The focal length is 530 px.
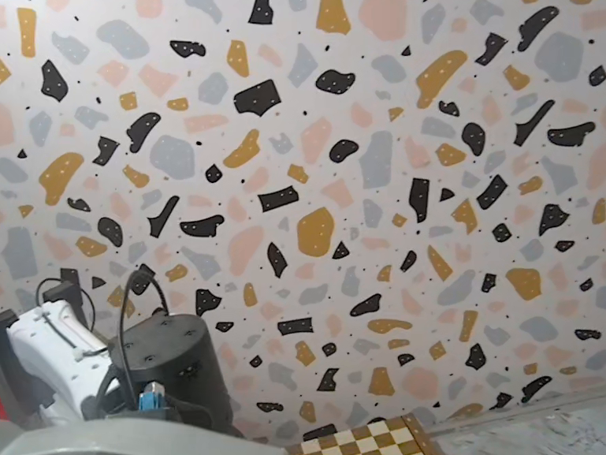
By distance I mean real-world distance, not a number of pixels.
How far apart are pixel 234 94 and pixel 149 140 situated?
4.80 inches

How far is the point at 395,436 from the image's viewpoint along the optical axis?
2.458 ft

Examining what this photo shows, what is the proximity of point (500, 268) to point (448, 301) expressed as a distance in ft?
0.276

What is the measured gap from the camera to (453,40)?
28.21 inches

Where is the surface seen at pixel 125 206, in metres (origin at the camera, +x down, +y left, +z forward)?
(-0.024, 0.241, 0.697)

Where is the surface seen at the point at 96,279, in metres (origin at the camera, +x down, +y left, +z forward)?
(0.069, 0.293, 0.714)

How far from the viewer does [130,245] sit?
71.1 cm

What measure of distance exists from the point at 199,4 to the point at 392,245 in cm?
38.9

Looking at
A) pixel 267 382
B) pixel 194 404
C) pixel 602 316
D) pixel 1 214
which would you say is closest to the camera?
pixel 194 404

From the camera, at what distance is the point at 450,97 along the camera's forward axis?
735 millimetres

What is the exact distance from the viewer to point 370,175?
74.6 centimetres

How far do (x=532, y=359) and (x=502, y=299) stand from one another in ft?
0.386

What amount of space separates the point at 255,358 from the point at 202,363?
522mm

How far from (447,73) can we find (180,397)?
57.4 cm

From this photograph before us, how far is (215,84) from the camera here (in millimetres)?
681

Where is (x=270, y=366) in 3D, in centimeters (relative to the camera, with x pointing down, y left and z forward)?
(20.1, 5.3, 80.0)

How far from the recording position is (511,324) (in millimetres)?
844

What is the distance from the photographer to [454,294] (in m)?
0.816

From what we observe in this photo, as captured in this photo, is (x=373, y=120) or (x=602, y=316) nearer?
(x=373, y=120)

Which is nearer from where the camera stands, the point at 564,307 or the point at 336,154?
the point at 336,154

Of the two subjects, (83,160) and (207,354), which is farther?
(83,160)

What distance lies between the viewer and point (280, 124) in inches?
27.92

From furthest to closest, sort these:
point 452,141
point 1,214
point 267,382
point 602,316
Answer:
point 602,316 → point 267,382 → point 452,141 → point 1,214
